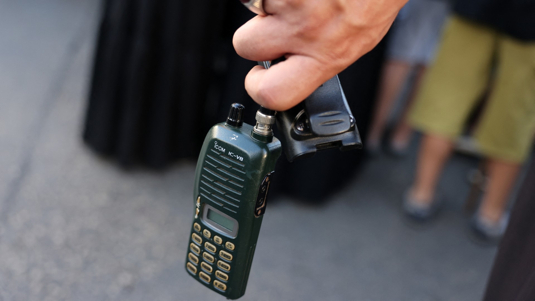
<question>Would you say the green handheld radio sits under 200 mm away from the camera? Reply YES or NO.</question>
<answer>NO</answer>
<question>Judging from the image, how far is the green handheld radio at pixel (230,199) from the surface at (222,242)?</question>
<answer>about 44 mm</answer>
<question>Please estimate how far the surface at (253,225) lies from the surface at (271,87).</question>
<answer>about 133 mm</answer>
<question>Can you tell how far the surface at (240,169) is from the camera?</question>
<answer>about 518 mm</answer>
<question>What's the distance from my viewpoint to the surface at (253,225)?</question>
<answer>about 530 mm</answer>
